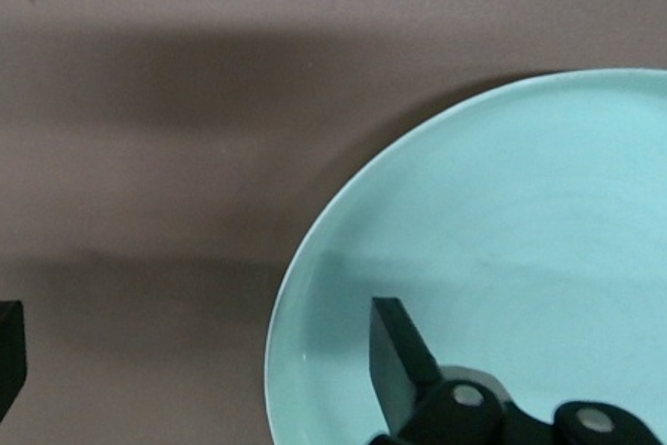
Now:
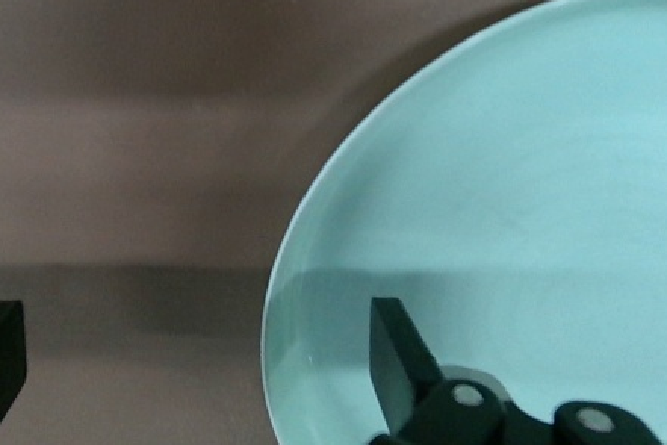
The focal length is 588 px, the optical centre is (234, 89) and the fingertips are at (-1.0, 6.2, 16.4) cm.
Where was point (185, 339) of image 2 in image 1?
[194, 339]
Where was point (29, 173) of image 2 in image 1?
[64, 189]
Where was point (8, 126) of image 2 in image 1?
[51, 149]
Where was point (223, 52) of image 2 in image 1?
[248, 101]
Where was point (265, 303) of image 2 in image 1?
[272, 314]
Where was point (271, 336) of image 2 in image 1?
[275, 342]
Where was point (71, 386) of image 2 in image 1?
[78, 376]
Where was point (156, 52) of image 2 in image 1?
[190, 97]
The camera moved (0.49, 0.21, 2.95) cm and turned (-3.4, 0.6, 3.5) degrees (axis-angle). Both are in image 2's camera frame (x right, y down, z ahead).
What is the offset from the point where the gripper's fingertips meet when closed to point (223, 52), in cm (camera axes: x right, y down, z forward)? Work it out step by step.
In image 1: (248, 101)
Lens distortion: small
Corrected for the turn = (248, 101) rotated by (3.4, -0.6, -3.5) degrees = (241, 65)
Disparity in x = 241 − 223 = 18 px
Pixels from centre = 241 − 234 = 7 px
Depth = (focal length × move right − pixels from centre × move ahead) / disparity = (588 × 0.49 − 7 × 2.95) / 18 = (288.12 − 20.65) / 18 = 267.47 / 18 = 14.9 cm
Right of the camera = (x − centre x) × depth / focal length = (223 − 234) × 14.9 / 588 = -0.3 cm
Down from the camera = (y − centre y) × depth / focal length = (52 − 89) × 14.9 / 588 = -0.9 cm
Offset = (right, down, depth) − fingertips = (-0.3, -0.9, 14.9) − (-1.0, 6.2, 16.4) = (0.7, -7.1, -1.5) cm
Between the fingers? no
